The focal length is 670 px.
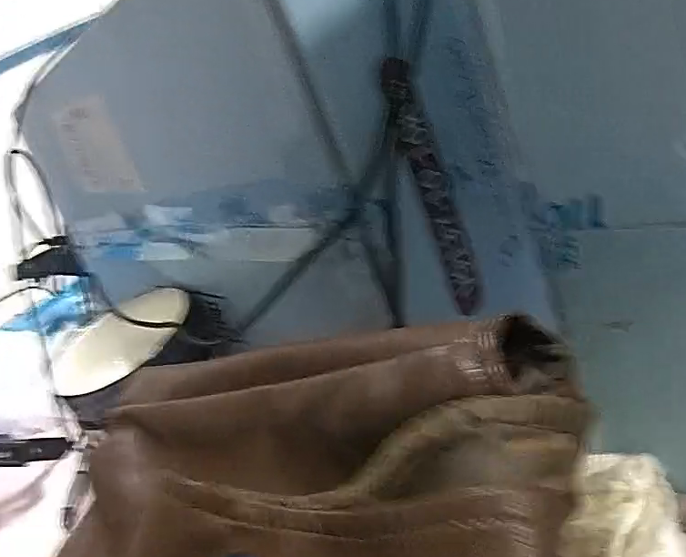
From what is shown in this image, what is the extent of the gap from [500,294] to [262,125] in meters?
0.106

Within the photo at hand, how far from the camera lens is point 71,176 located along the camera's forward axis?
431 millimetres

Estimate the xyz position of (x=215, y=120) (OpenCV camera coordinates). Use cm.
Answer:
(-5.1, -6.4, 26.3)

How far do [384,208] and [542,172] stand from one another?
0.241 feet

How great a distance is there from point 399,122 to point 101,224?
285mm

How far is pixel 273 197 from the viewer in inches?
10.45

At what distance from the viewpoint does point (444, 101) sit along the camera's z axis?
7.59 inches

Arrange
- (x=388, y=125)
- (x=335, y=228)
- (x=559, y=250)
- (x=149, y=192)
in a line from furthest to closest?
(x=149, y=192)
(x=335, y=228)
(x=388, y=125)
(x=559, y=250)

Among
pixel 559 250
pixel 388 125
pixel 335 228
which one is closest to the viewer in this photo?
pixel 559 250

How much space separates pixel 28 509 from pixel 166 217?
278 millimetres

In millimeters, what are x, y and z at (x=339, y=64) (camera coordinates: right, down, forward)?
(-2, -71, 216)

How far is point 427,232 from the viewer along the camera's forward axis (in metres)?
0.223

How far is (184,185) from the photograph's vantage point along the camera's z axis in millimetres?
315

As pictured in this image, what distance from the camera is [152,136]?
0.310 m

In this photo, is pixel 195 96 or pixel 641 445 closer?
pixel 641 445

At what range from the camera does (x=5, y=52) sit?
1.871m

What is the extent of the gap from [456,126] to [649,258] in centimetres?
6.7

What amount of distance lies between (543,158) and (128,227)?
29.7 centimetres

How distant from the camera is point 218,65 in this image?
0.240 meters

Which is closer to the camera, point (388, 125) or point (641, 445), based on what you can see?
point (641, 445)

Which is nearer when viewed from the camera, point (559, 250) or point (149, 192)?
point (559, 250)

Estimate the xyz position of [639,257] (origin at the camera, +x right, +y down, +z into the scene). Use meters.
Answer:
(0.075, -0.007, 0.162)

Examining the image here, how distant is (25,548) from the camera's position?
415mm
